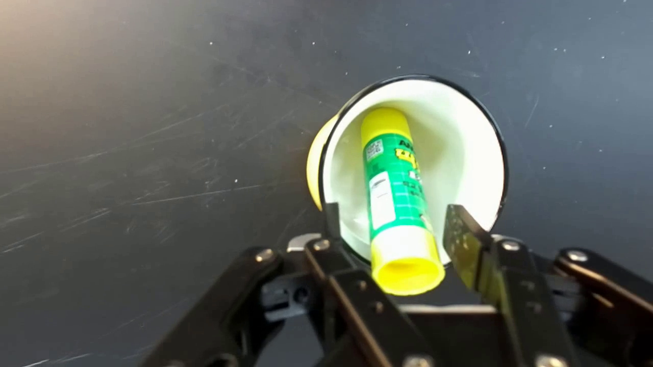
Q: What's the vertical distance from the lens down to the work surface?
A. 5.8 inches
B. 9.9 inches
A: B.
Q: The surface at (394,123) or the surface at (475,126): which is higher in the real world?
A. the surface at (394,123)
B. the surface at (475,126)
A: B.
